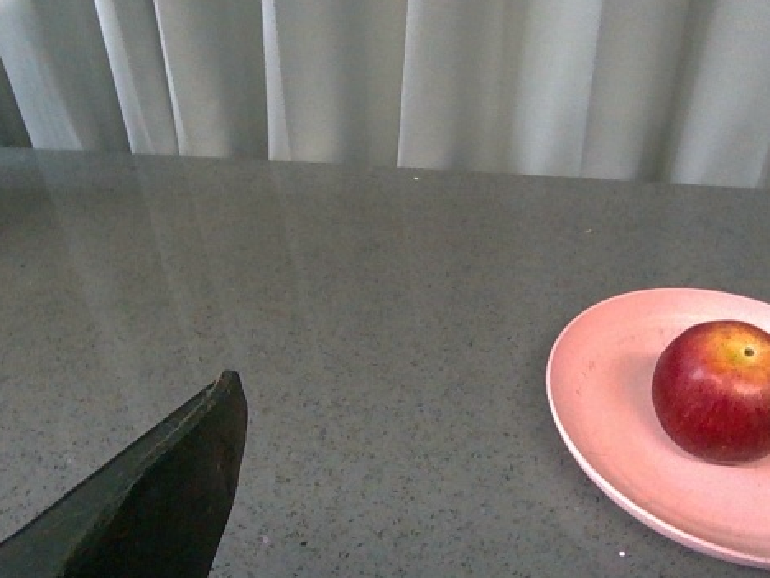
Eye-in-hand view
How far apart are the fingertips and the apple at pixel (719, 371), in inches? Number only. 11.5
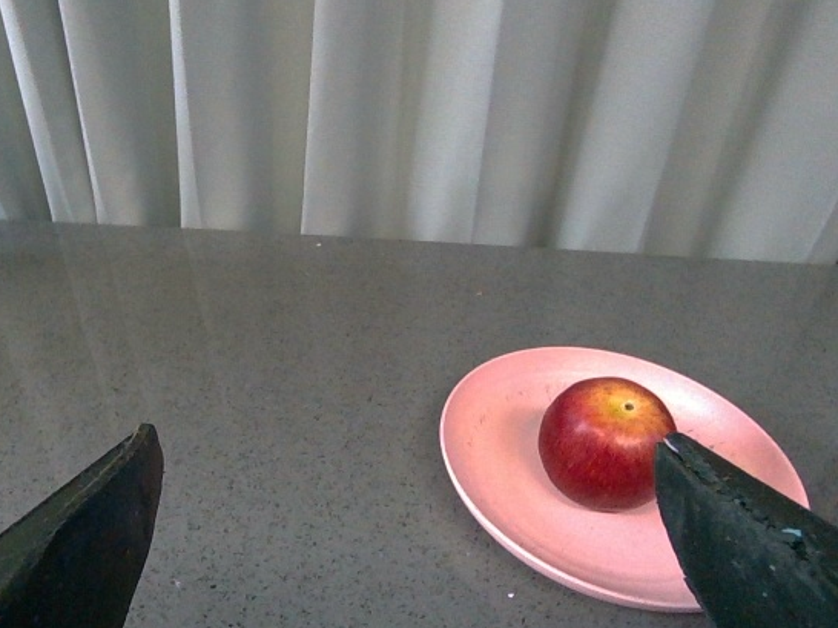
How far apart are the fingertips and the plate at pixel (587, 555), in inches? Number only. 12.2
